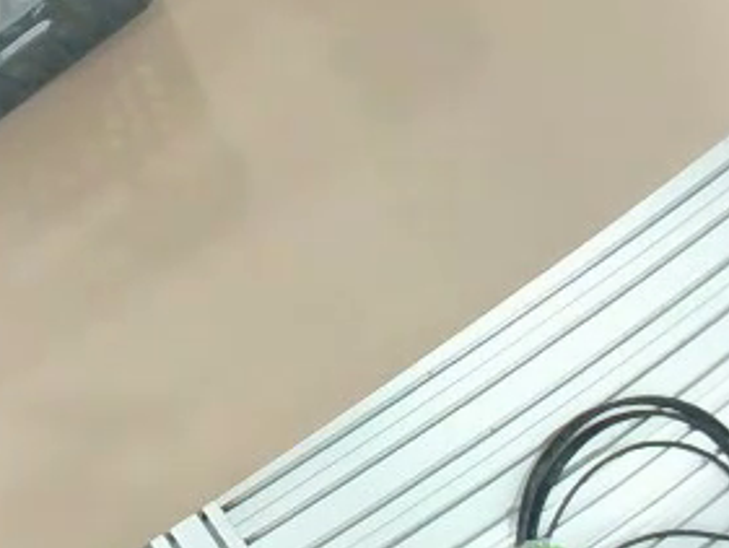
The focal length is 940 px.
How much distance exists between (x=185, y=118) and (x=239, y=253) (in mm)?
83

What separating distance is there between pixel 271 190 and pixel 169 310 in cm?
8.8

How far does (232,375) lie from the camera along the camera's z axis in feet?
1.71

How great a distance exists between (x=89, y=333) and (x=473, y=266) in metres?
0.22

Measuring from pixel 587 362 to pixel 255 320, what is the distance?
27.9cm

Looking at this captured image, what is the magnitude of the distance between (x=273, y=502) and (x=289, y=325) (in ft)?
0.65

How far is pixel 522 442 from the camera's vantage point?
67.8 centimetres

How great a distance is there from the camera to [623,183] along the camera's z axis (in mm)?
535

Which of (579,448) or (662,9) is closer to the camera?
(662,9)

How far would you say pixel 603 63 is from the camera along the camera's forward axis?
53.3cm

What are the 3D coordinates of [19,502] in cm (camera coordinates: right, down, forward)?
(-20.1, 13.5, 51.4)

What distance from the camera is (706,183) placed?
2.249 ft

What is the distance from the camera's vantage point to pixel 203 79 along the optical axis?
20.39 inches

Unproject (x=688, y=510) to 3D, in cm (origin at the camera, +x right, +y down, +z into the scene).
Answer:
(25.5, 18.0, 68.5)

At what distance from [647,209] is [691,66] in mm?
164

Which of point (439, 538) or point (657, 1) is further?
point (439, 538)

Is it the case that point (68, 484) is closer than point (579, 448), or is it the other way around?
point (68, 484)

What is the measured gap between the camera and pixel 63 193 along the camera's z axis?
51.3cm

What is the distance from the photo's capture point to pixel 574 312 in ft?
2.23

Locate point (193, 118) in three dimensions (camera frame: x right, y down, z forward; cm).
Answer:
(-9.5, -8.8, 51.8)

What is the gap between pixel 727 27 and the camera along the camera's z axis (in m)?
0.54
